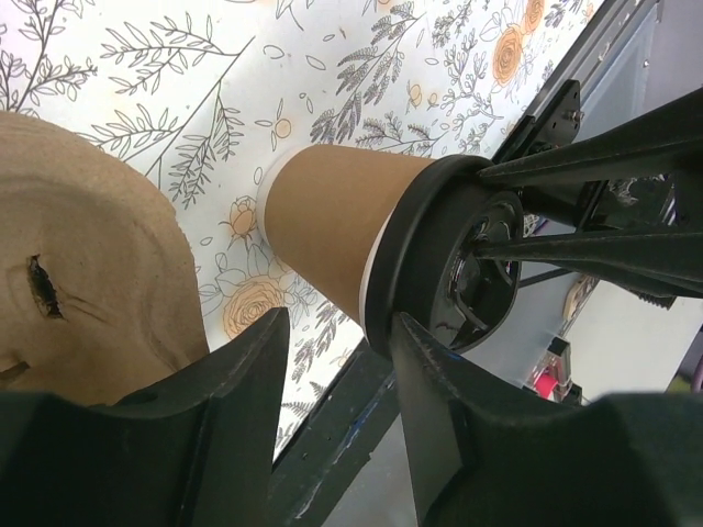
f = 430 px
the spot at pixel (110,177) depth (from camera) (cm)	9
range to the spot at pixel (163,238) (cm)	10
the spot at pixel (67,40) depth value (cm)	14
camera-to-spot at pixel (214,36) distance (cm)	17
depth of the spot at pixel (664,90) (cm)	57
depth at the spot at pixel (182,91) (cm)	17
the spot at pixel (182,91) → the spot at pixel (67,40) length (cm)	4
